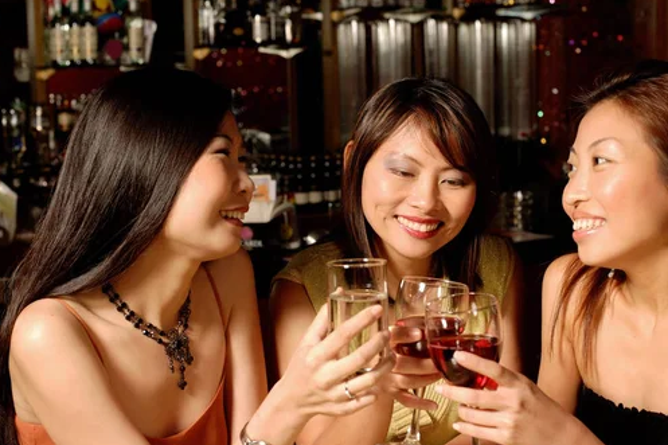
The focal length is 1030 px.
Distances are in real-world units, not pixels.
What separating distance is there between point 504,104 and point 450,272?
4.24 meters

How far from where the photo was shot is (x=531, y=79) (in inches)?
263

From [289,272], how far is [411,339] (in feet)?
2.35

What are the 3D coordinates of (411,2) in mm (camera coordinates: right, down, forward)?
(466, -1318, 6195)

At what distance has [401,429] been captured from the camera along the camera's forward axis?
237cm

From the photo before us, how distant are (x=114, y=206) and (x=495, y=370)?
2.61 feet

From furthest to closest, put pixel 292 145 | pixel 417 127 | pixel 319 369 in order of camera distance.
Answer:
pixel 292 145
pixel 417 127
pixel 319 369

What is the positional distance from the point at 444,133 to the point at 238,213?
545 millimetres

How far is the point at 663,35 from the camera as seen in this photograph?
628 centimetres

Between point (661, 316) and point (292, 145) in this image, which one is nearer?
point (661, 316)

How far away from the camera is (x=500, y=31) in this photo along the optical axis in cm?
654

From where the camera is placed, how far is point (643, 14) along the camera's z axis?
636 centimetres

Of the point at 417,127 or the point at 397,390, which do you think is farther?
the point at 417,127

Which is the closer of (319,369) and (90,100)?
(319,369)

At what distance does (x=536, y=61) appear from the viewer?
22.1ft

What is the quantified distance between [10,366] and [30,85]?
377 cm

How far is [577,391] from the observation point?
2.27 metres

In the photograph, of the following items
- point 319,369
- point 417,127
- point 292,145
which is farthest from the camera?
point 292,145

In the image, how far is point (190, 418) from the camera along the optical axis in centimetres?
213

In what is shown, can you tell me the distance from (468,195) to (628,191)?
43 cm

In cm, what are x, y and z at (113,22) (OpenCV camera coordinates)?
(-116, -105, 545)

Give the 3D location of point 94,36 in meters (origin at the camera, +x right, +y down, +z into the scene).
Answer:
(-1.25, -0.97, 5.42)

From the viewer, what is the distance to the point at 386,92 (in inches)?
94.8
